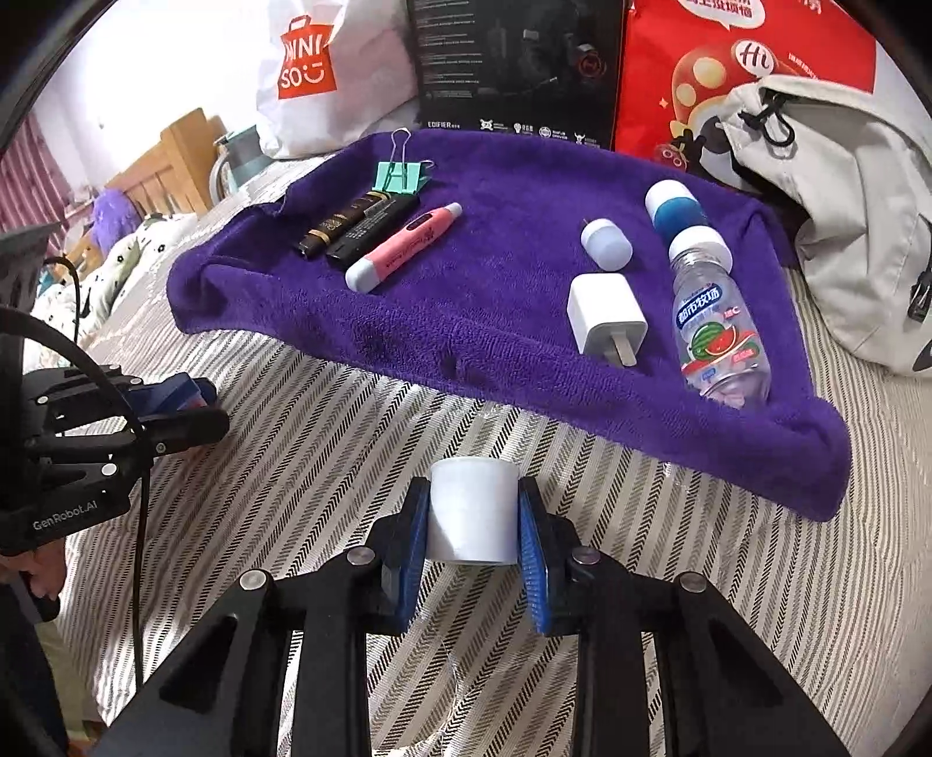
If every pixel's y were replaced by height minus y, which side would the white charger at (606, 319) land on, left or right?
right
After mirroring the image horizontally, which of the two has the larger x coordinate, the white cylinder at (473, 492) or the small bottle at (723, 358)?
the white cylinder
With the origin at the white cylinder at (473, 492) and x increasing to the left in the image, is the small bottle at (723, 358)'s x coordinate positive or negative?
negative
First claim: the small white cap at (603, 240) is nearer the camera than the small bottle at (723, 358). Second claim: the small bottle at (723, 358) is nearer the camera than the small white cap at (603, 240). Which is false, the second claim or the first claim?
the first claim
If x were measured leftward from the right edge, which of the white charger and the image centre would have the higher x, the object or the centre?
the centre
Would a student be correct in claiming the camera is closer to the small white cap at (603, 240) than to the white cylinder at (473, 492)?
no
